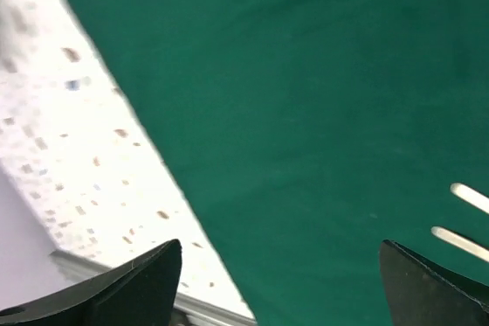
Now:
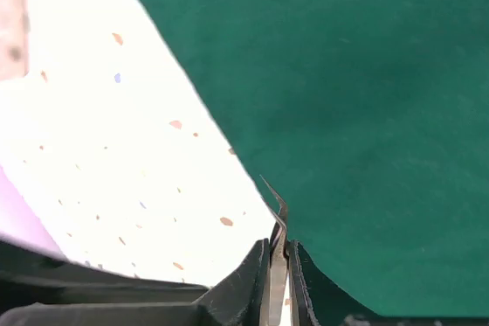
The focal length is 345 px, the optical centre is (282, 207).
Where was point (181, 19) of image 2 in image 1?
[120, 56]
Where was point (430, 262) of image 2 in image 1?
[310, 278]
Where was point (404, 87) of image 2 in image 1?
[285, 151]
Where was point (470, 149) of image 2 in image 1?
[332, 205]
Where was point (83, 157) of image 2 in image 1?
[45, 138]
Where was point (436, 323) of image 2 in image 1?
on the gripper
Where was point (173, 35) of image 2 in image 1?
[114, 66]
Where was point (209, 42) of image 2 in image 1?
[142, 79]
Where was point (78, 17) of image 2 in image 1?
[36, 28]
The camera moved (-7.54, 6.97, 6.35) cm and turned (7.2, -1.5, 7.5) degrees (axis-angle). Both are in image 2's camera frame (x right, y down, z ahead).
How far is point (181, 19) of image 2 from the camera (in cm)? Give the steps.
Same point in image 1: (120, 56)
Lens distortion: small
Without the rotation = (120, 56) rotated by (-7.2, 1.5, -7.5) degrees = (123, 127)
Parallax in y = 127 - 19 = 108 px
Pixels from centre = 127 - 207 = -80 px
Depth = (focal length × move down - pixels from centre × move ahead) / parallax = (345 × 6.97 - (-80) × 6.35) / 108 = (2404.65 - (-508)) / 108 = 2912.65 / 108 = 27.0 cm
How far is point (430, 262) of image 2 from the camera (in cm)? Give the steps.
Same point in image 1: (310, 278)
Lens distortion: small
Without the rotation = (310, 278) rotated by (-7.2, 1.5, -7.5) degrees = (332, 320)
Parallax in x = 332 - 430 = -98 px
Pixels from centre = 332 - 282 = 50 px
Depth = (focal length × move right - pixels from centre × move ahead) / parallax = (345 × (-7.54) - 50 × 6.35) / (-98) = (-2601.3 - 317.5) / (-98) = -2918.8 / (-98) = 29.8 cm
